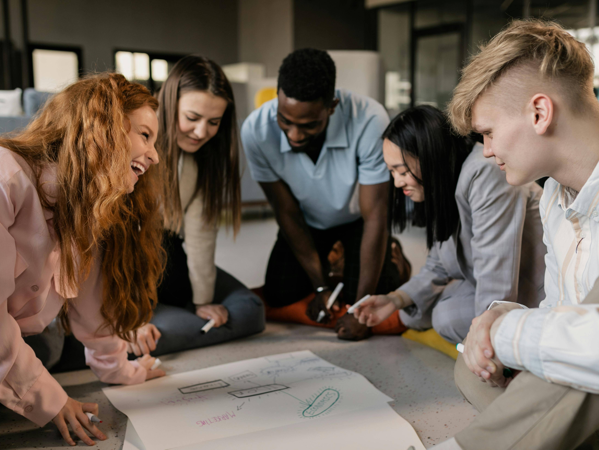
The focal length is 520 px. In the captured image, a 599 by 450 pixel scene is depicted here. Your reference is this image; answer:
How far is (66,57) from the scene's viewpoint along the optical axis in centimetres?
726

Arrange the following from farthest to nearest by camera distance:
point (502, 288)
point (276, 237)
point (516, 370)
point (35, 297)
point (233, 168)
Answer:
point (276, 237) → point (233, 168) → point (502, 288) → point (35, 297) → point (516, 370)

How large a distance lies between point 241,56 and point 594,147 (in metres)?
8.26

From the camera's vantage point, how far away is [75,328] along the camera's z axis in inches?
47.8

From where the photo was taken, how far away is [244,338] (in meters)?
1.79

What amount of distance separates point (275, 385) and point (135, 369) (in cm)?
37

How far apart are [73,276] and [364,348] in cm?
96

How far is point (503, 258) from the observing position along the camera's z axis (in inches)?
53.4

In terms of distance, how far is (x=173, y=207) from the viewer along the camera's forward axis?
65.7 inches

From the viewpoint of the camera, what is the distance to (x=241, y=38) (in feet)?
27.9

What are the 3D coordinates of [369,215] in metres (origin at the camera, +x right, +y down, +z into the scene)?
(0.26, -0.03, 1.88)

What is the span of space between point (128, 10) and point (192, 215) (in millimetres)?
6904

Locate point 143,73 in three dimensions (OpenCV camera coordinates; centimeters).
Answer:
(-237, -231, 791)

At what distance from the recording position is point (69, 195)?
3.32 ft

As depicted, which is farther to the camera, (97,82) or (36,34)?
(36,34)

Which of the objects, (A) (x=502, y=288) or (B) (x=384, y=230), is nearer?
(A) (x=502, y=288)

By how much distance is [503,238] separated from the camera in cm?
135

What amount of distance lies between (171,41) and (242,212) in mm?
4165

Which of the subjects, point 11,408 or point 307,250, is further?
point 307,250

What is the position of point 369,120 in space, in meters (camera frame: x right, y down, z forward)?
(0.25, -0.37, 1.83)

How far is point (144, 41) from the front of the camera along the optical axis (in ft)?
25.3

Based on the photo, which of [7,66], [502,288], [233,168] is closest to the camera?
[502,288]

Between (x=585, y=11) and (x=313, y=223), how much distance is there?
18.5 ft
